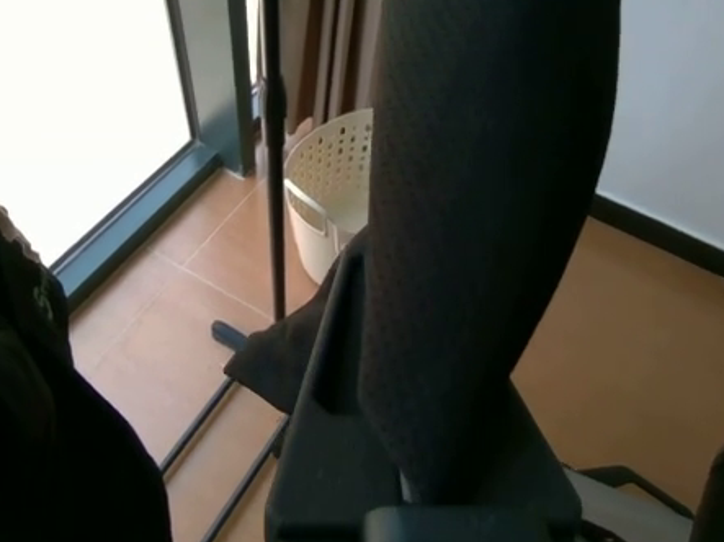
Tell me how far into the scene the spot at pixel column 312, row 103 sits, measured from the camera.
~154 centimeters
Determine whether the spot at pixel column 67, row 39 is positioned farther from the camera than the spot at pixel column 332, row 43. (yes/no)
no
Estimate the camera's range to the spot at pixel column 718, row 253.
~145 centimeters
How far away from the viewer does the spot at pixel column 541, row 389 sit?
~127 centimeters
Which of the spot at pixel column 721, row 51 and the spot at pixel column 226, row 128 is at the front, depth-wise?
the spot at pixel column 721, row 51
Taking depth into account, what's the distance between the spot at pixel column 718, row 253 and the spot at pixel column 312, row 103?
~120 centimeters
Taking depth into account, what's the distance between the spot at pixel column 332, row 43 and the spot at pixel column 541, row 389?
~101 centimeters
